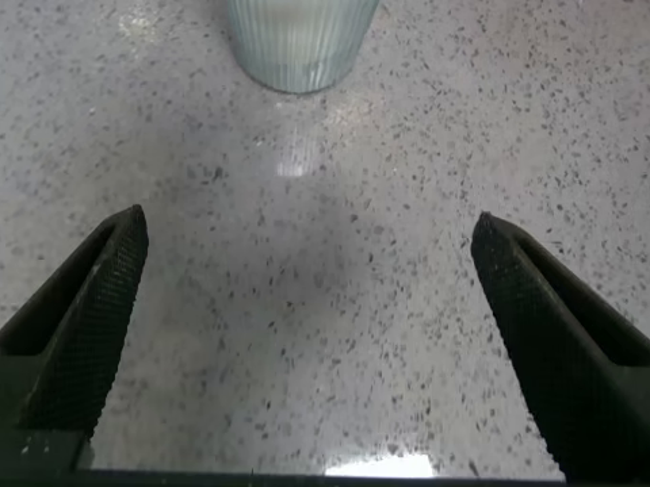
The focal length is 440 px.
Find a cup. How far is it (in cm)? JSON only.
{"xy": [299, 39], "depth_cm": 19.2}
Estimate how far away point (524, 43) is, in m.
0.247
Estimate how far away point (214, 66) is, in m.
0.247
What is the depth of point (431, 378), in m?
0.209
